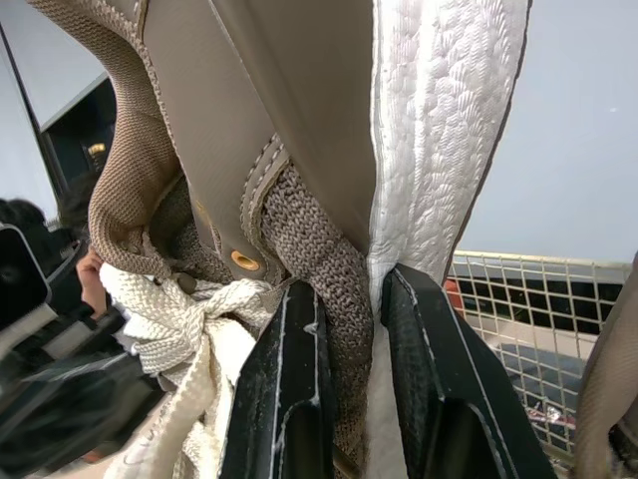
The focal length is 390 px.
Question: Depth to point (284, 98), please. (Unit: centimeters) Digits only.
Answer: 6.7

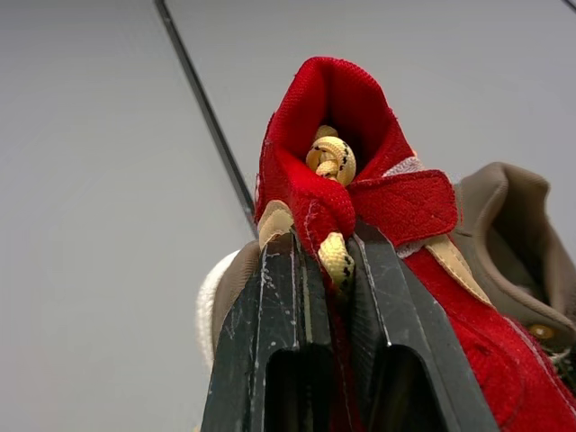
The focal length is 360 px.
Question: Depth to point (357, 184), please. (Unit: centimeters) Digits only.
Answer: 9.7

